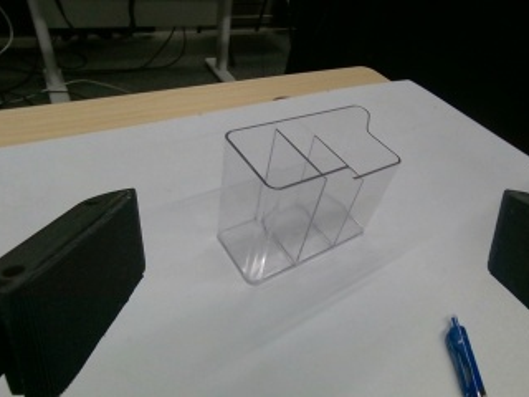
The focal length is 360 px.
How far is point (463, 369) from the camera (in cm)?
25.1
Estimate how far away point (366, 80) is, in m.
0.637
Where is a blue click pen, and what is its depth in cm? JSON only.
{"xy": [457, 336], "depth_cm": 26.5}
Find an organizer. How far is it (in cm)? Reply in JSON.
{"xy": [288, 164], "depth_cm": 26.3}
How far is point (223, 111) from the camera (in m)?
0.435
